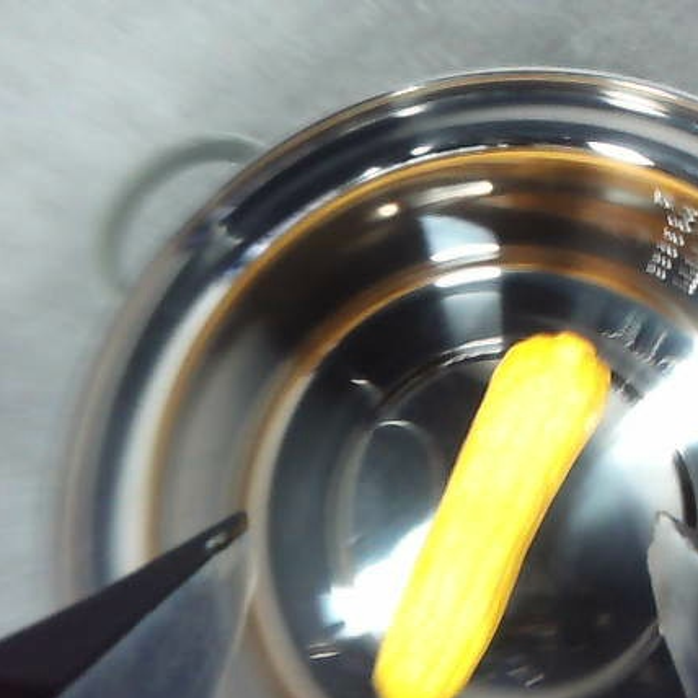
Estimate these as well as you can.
**Question:** Which side edge of the image, left or right, would the steamer seen at [129, 410] reach if pushed sideways along the longest route out?
**Answer:** Right

**Question:** To guide a person at the camera from the yellow corn seen at [498, 504] to the steamer seen at [129, 410], do I say go right or left?
**Answer:** Left

**Question:** Hit the yellow corn seen at [498, 504] from its right side, as seen in the image: would it move toward the picture's middle?
**Answer:** Yes

